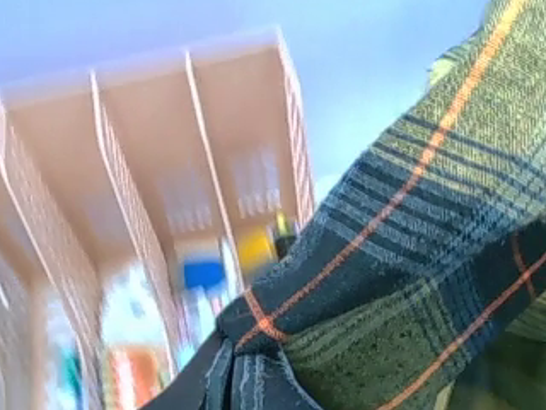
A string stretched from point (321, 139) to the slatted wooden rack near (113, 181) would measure 30 cm.
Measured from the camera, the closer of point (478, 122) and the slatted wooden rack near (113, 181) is point (478, 122).
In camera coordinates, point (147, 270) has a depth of 61 cm.
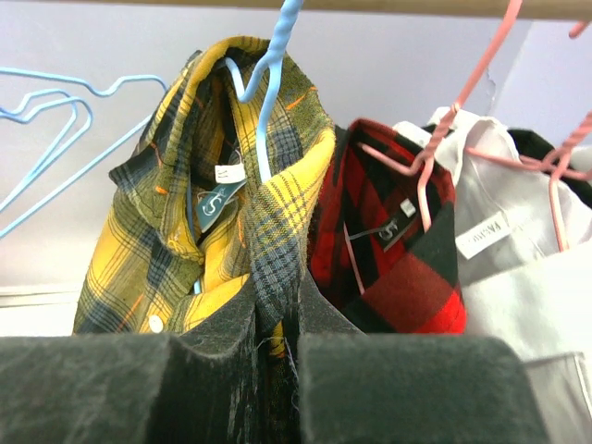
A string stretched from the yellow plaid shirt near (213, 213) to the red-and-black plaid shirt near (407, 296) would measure 10 cm.
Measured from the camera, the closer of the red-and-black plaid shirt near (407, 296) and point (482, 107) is the red-and-black plaid shirt near (407, 296).
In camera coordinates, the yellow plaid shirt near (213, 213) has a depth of 18 cm.
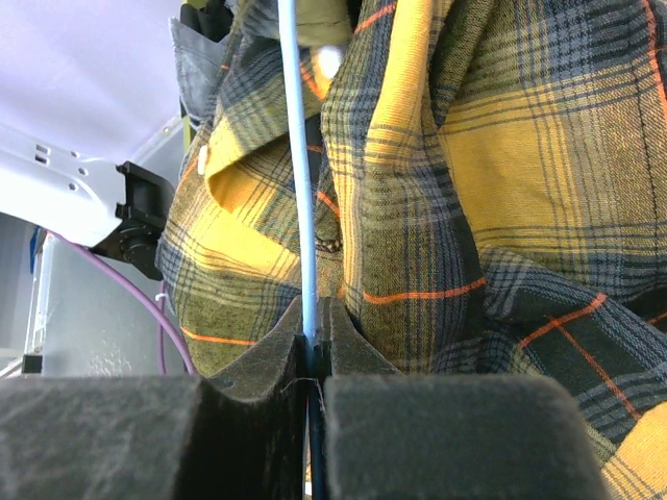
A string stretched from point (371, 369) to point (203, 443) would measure 5 cm.
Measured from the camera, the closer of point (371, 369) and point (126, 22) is point (371, 369).
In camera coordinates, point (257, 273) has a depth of 19 cm.
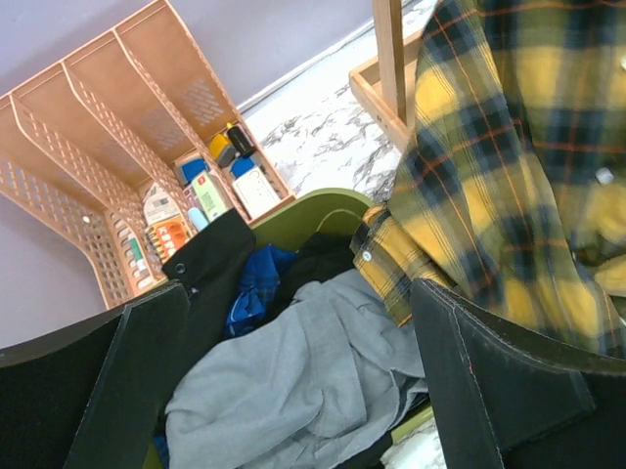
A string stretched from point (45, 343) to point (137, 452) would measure 4 cm.
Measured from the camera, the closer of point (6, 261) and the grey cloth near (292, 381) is the grey cloth near (292, 381).
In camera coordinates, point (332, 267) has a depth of 52 cm.
